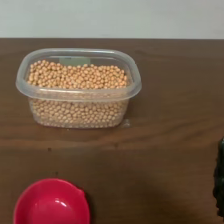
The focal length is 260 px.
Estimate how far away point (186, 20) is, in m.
0.602
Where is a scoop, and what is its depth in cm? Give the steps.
Pixel: (53, 202)
Opposite edges: (17, 200), (86, 200)
Size in the image = 86 − 17 = 69 px
Physical size ≈ 6.0 cm
Depth = focal length × physical size ÷ size in the image = 260 × 6.0 ÷ 69 = 22.6 cm
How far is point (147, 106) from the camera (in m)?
0.397
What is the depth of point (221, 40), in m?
0.622
